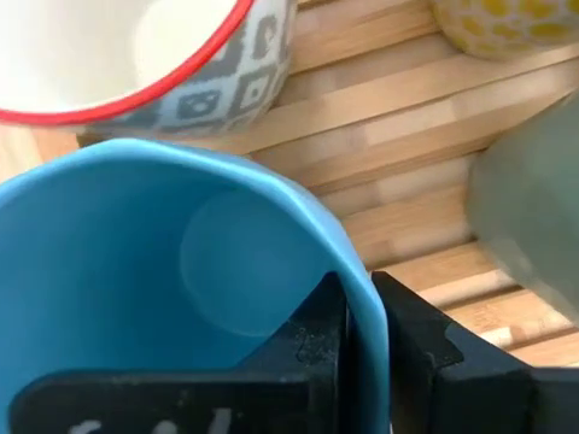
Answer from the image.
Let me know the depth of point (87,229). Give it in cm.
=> 11.0
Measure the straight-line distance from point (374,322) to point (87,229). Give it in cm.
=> 8.1
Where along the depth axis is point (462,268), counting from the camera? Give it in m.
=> 0.171
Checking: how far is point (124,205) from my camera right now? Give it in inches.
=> 4.5
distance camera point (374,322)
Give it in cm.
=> 7.0
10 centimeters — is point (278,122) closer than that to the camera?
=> no
